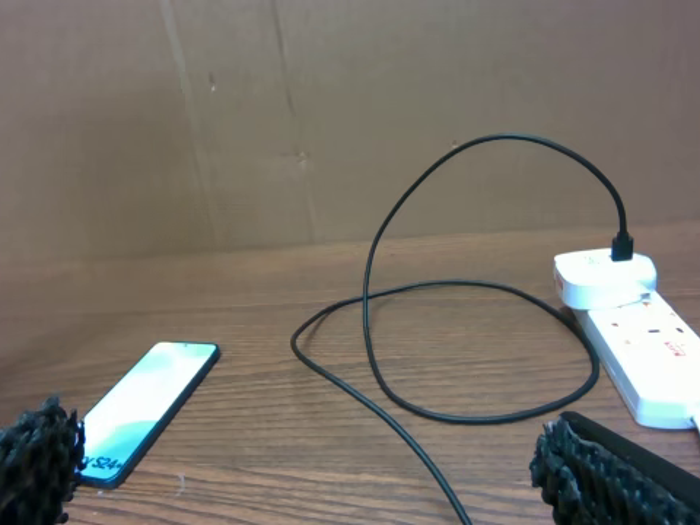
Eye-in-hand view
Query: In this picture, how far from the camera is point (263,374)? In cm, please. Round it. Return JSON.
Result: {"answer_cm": 41}
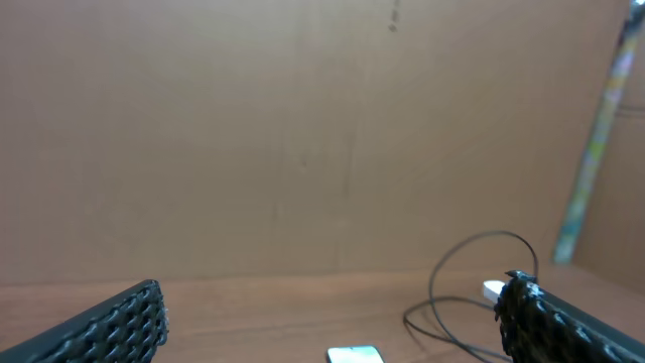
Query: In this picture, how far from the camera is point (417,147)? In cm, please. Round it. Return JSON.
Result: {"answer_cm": 73}
